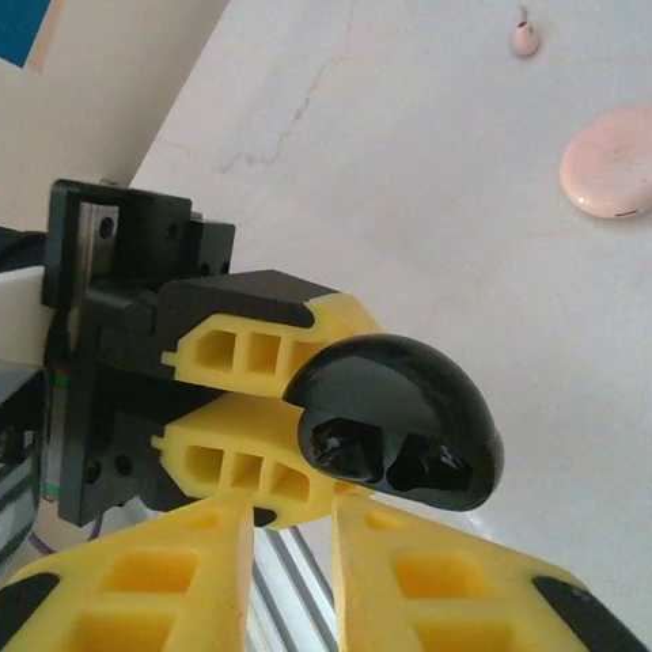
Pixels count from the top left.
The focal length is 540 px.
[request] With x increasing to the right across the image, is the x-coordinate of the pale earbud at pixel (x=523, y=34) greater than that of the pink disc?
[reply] No.
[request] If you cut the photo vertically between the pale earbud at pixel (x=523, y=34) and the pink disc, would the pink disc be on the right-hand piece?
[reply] Yes.
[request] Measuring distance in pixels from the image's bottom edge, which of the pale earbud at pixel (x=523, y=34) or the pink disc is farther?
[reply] The pale earbud.
